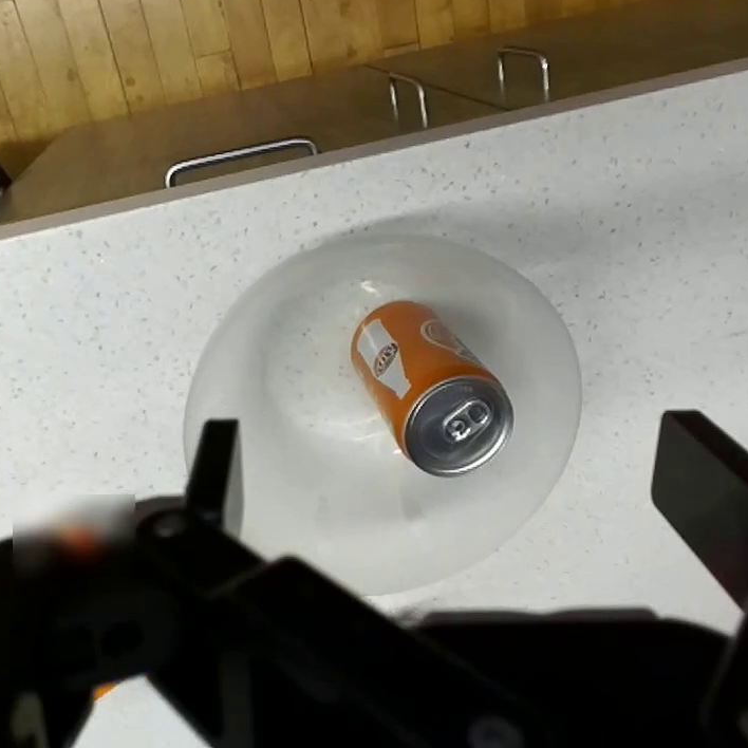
Operator: check: width of the can at pixel (440, 395) < 2.8 cm? Write 1 for yes and 0 for no.
Robot: 0
